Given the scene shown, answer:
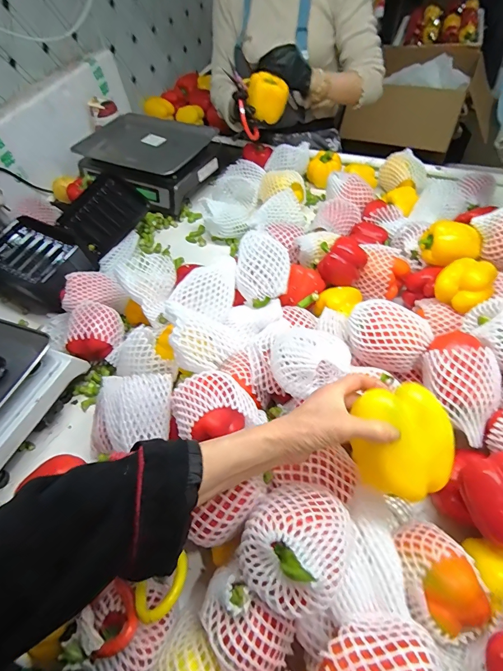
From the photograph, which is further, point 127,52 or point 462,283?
point 127,52

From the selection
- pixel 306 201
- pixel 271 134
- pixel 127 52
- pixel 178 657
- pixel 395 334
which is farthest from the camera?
pixel 127 52

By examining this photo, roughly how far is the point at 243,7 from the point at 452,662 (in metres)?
1.227

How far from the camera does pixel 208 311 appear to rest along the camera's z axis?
55.7cm

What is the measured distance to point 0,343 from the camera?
1.809ft

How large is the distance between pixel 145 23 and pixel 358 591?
1.550 metres

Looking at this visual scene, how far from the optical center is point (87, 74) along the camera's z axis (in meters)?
0.962

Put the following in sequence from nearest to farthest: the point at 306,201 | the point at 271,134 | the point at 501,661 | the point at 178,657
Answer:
the point at 501,661
the point at 178,657
the point at 306,201
the point at 271,134

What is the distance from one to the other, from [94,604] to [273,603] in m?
0.194

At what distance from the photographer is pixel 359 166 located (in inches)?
34.50

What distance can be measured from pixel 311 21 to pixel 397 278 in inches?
25.99

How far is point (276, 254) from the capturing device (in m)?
0.575

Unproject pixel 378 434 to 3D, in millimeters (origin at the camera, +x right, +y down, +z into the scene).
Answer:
(113, 88, 317)

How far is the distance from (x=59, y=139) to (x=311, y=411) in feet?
3.372

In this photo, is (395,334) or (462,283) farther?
(462,283)

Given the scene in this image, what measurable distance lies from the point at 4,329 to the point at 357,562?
0.586 meters

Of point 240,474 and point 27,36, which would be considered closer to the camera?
point 240,474

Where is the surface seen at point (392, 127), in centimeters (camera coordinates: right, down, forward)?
(64.4, -94.5, 162.4)

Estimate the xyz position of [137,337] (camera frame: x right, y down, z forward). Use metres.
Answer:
(-0.169, 0.003, 0.530)

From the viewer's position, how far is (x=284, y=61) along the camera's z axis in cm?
76.9

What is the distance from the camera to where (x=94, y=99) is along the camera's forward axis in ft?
3.115

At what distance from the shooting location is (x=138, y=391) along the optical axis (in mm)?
441

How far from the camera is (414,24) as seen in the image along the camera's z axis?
1949 millimetres
